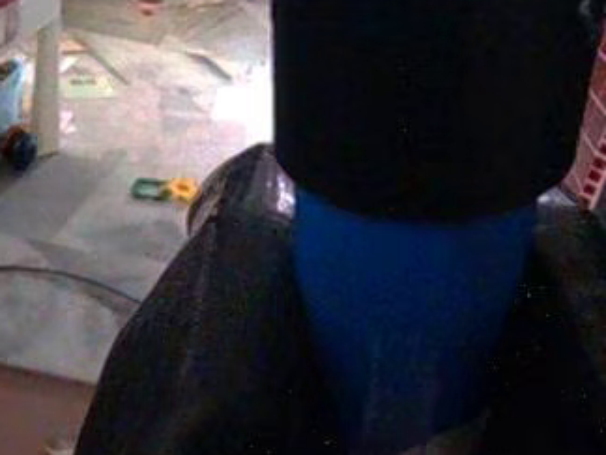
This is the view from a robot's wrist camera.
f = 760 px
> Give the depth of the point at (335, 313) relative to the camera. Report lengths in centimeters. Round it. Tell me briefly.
Maybe 7 cm.
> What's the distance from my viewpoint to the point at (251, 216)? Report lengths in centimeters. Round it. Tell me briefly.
That's 7 cm.
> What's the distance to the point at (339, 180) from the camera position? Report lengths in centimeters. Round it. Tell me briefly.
The camera is 6 cm from the point at (339, 180).
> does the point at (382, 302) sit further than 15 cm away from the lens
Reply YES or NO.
NO
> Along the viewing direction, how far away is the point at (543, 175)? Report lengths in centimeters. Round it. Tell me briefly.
Close to 6 cm.
